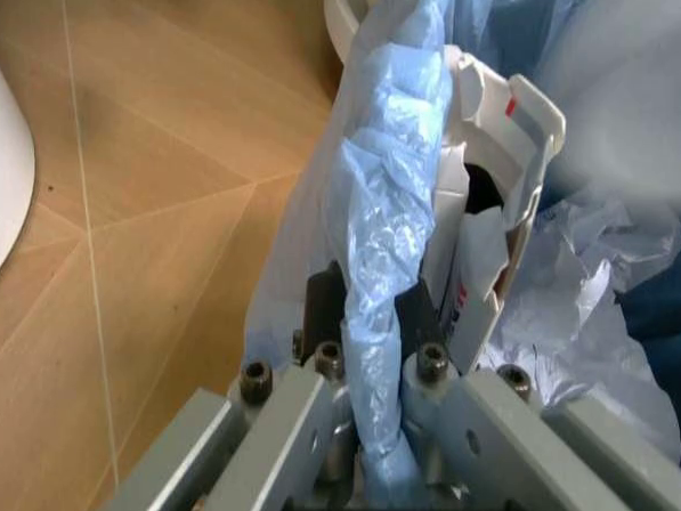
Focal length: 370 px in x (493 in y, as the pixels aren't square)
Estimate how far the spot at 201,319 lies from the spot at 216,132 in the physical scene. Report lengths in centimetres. Around 21.0 cm, point to point.
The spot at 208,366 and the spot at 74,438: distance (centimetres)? Around 13.1 cm.
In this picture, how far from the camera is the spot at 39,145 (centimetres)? The camera is 45.2 cm from the spot at 39,145.
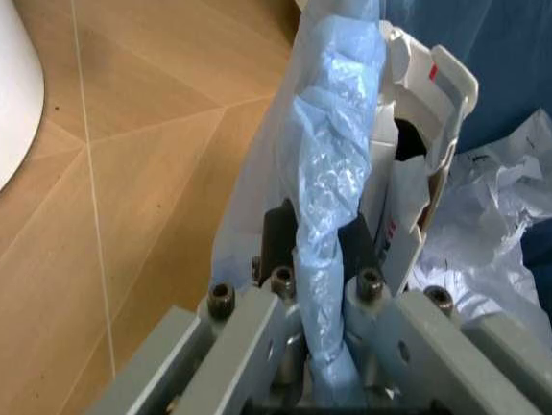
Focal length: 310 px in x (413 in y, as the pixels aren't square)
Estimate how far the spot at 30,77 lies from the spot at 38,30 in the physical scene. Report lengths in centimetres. Around 12.5 cm, point to point.
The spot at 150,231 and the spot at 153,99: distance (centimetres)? Around 16.9 cm.
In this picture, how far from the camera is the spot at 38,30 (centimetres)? The camera is 50.2 cm from the spot at 38,30.
